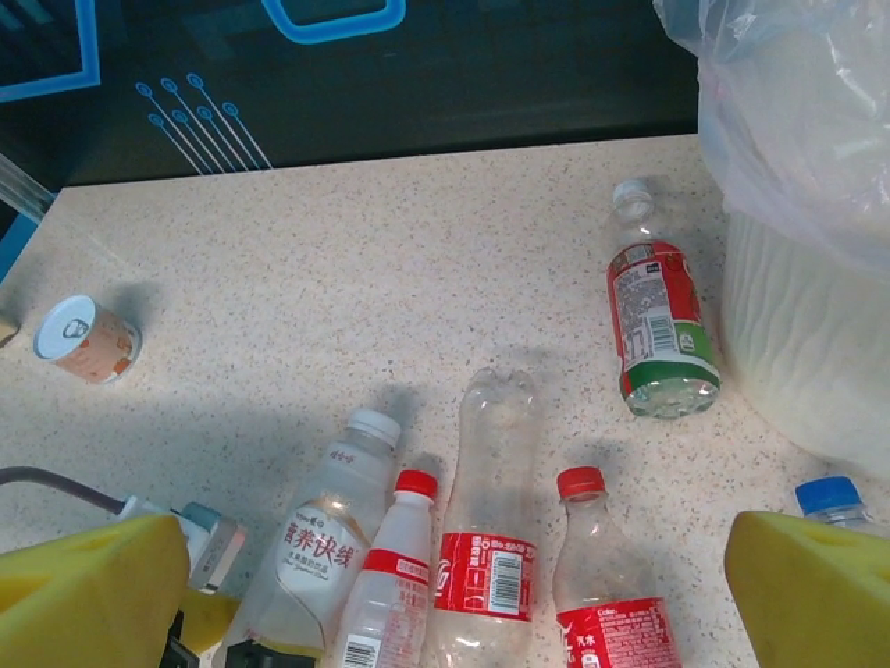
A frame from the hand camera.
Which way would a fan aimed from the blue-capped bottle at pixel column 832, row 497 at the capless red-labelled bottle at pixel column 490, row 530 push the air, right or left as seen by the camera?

Left

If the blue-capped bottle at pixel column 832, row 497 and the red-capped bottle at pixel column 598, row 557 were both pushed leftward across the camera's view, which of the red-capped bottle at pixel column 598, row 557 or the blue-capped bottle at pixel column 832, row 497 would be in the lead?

The red-capped bottle

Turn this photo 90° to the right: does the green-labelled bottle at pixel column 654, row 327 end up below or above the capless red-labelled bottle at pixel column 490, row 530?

Below

